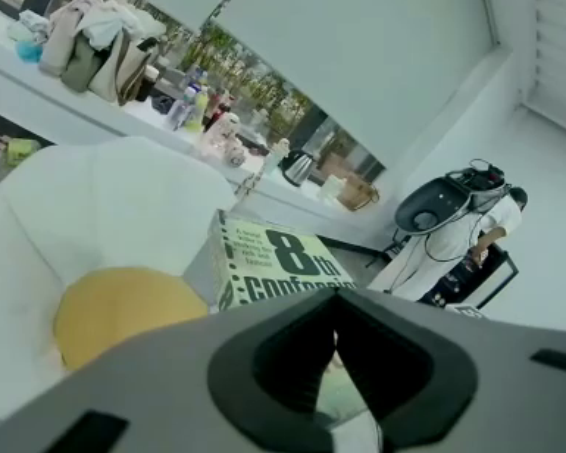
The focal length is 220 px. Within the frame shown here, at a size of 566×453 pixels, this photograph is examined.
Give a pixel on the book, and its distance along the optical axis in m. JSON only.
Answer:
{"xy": [265, 258], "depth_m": 0.253}

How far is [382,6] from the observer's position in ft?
2.528

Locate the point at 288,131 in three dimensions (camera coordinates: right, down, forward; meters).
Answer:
(0.023, -0.651, 1.453)

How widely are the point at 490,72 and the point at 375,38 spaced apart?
131.7cm

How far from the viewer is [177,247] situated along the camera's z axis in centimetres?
69.4

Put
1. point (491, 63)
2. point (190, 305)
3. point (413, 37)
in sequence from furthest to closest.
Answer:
point (491, 63) > point (413, 37) > point (190, 305)

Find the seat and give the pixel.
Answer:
(28, 249)

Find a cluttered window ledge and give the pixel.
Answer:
[102, 49]

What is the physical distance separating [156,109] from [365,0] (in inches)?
47.82

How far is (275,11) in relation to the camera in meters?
0.745

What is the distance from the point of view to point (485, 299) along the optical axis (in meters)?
1.575

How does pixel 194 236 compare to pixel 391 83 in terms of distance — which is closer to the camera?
pixel 194 236

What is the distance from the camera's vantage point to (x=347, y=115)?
1262 millimetres

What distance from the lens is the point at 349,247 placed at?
83.26 inches

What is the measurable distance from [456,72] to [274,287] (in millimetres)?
2147

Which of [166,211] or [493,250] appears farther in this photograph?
[493,250]

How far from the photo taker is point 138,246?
2.070ft

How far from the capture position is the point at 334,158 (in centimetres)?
163.4

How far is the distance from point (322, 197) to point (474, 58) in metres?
1.856

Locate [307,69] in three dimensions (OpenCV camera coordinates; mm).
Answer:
(100, -826, 995)
